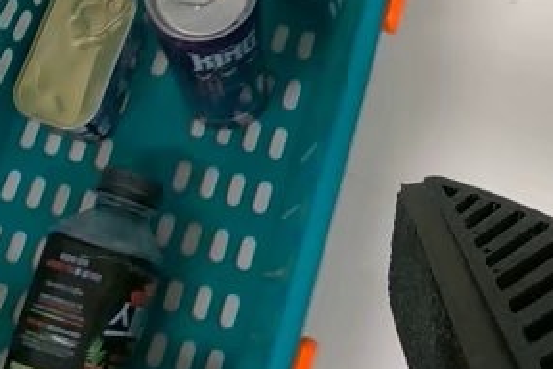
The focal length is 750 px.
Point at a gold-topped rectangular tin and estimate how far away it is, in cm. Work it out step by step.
Pixel: (75, 56)
Endpoints: (35, 36), (132, 72)
Size in the image = sqrt((132 - 35)^2 + (72 - 36)^2) = 103 px
Actual size ≈ 6.5 cm
Depth = focal length * actual size / size in the image = 750 * 6.5 / 103 = 47.3 cm
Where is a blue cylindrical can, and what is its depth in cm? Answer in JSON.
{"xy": [208, 35], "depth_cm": 35.3}
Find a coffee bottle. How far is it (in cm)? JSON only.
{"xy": [73, 344], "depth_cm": 40.1}
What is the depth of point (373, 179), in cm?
34.0
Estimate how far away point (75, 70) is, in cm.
46.4
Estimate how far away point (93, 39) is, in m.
0.469
